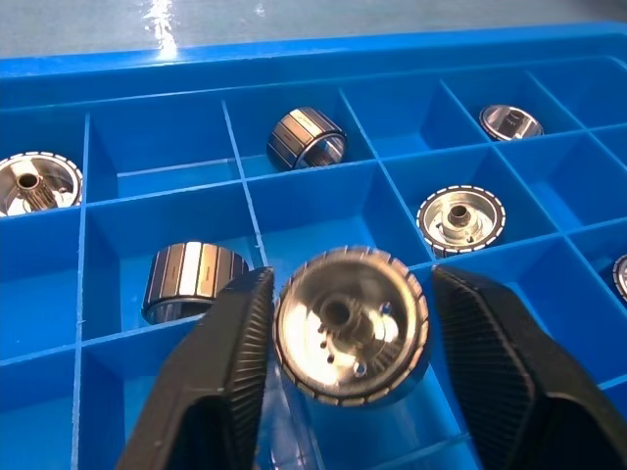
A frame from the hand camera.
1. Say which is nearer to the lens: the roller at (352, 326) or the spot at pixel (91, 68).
roller at (352, 326)
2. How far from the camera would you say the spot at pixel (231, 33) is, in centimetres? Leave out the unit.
27.9
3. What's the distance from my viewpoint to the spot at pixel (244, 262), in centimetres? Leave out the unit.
14.2
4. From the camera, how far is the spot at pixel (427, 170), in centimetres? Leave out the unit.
17.5
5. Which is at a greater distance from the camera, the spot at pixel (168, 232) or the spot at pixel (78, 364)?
spot at pixel (168, 232)
